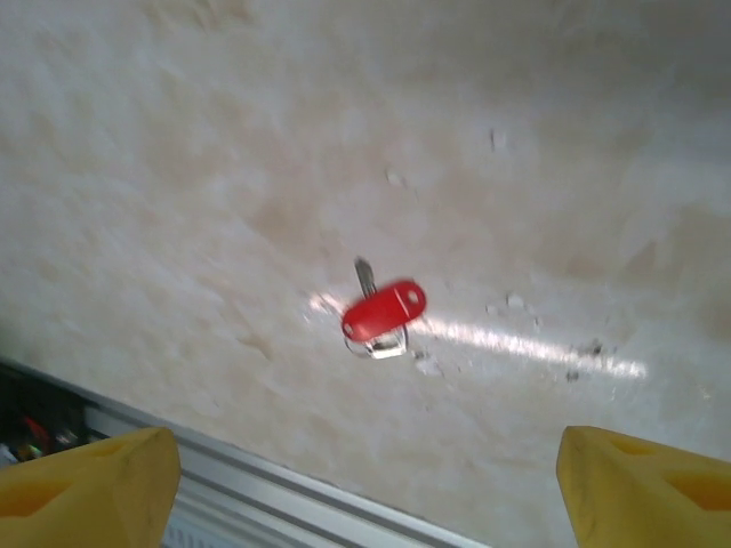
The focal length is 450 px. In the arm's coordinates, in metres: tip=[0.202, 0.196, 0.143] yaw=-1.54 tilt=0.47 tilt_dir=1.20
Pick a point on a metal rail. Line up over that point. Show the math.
Metal rail: pixel (240, 504)
Going straight down, the gripper lands at: (488, 283)
Offset right in the picture: about -0.167 m
Offset up in the picture: about -0.191 m
Picture right, in the arm's axes = (cos(yaw), sin(yaw)) = (cos(-1.54), sin(-1.54)) = (0.031, -1.000)
Picture up, in the arm's axes = (-sin(yaw), cos(yaw)) = (1.000, 0.031)
Move = offset right * picture right + offset up * picture up = -0.167 * (0.031, -1.000) + (-0.191) * (1.000, 0.031) = (-0.196, 0.161) m
Target = tip + move = (0.202, 0.196) + (-0.196, 0.161) = (0.006, 0.357) m
Length of the move = sqrt((-0.196)^2 + 0.161^2) = 0.254 m
Lined up already (within 0.02 m)? 0.254 >= 0.02, so no
